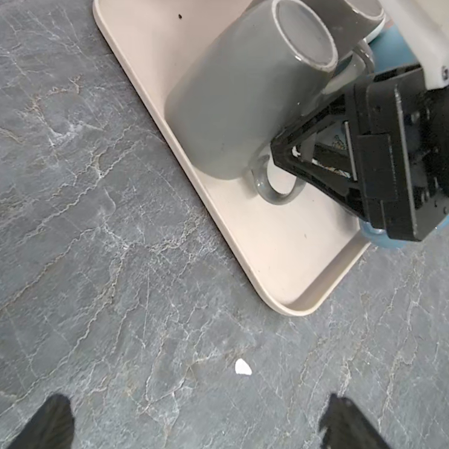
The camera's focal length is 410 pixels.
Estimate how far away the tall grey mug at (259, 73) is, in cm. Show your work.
True span ≈ 11.6 cm
Opposite edges: (187, 155), (314, 13)
Span in pixels = √((314 - 187)² + (155 - 13)²) = 191 px
Distance from the camera = focal length · true span / span in pixels = 410 · 11.6 / 191 = 24.9 cm
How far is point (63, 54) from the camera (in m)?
0.27
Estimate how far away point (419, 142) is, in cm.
17.0
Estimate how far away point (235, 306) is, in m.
0.26
